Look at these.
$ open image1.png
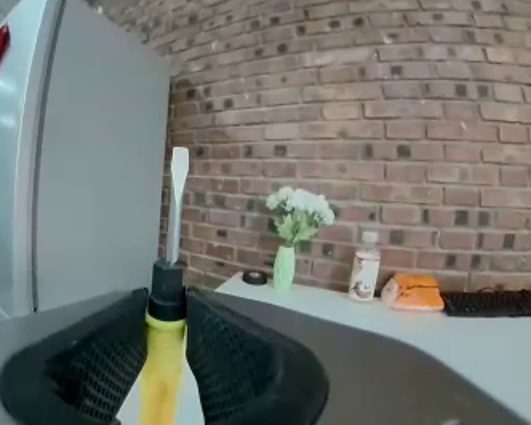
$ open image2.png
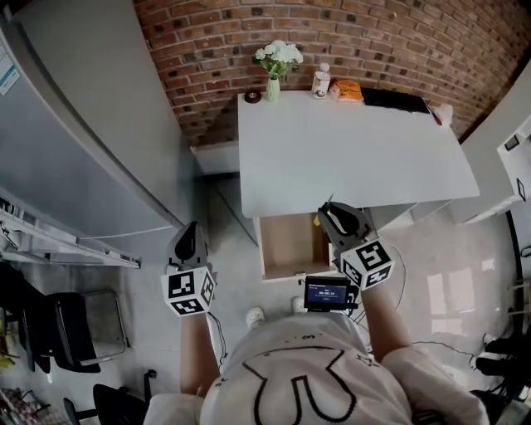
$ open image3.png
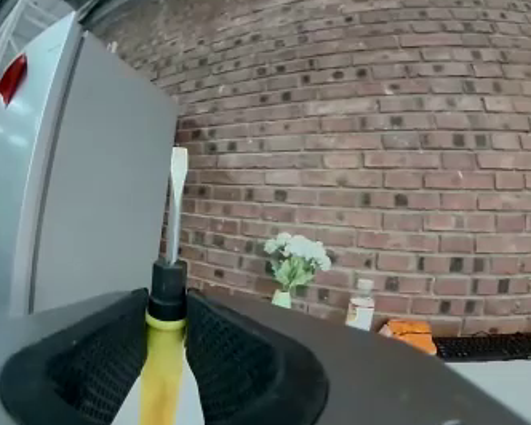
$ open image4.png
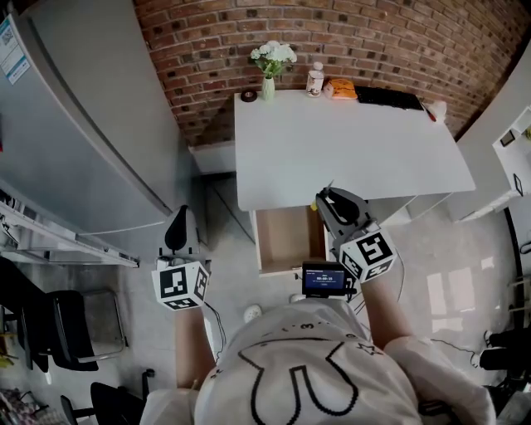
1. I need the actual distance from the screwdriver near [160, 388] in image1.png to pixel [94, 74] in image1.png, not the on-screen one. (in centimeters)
I get 67.8 centimetres.
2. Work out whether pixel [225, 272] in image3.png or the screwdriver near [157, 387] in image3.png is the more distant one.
It's pixel [225, 272] in image3.png.
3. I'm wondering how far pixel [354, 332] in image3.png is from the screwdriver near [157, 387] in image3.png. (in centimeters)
Around 9.9 centimetres, point to point.
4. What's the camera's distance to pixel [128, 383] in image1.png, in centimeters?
About 8.3 centimetres.
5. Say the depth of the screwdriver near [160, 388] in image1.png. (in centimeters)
Roughly 10.9 centimetres from the viewpoint.
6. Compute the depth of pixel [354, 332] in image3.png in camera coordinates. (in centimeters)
I'd say 8.8 centimetres.
